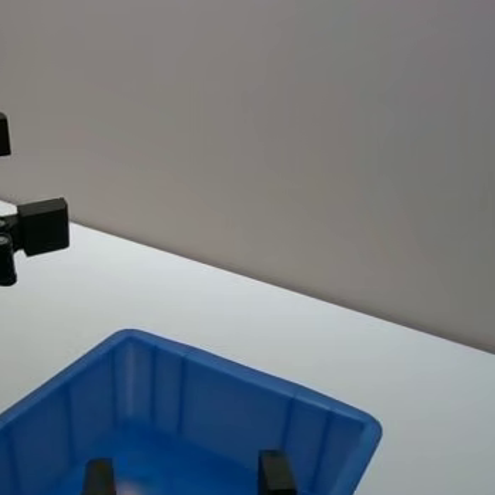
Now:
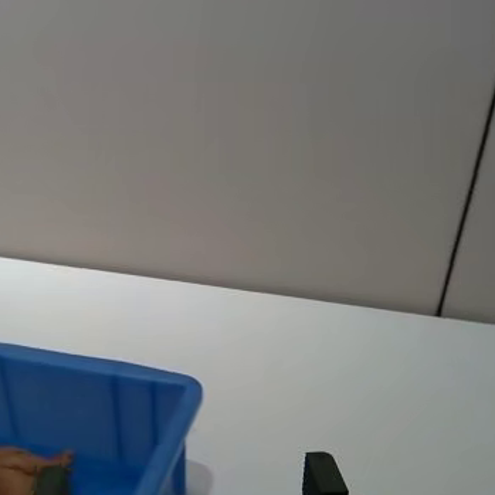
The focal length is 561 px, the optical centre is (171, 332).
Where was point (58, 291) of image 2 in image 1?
[223, 295]
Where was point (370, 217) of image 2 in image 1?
out of view
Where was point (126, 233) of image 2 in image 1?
[299, 249]
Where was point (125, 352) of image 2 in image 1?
[285, 369]
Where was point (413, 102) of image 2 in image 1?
out of view
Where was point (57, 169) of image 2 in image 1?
[243, 177]
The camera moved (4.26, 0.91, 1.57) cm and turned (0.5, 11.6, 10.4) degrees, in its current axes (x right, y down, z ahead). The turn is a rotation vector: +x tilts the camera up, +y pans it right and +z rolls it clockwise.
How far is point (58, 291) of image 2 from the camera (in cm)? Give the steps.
Match in image 1: (223, 295)
Lens distortion: small
With the camera's turn undone = (223, 295) rotated by (-0.5, -11.6, -10.4) degrees = (103, 301)
Shift in x = 103 - 58 = 45 px
Pixels from centre = 103 - 171 = -68 px
Depth = (focal length * move right - pixels from centre * move ahead) / shift = (561 * 4.26 - (-68) * 1.57) / 45 = (2389.86 - (-106.76)) / 45 = 2496.62 / 45 = 55.5 cm
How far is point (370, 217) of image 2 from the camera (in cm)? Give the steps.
Match in image 1: out of view, so can't triangulate
Estimated depth: about 48.7 cm
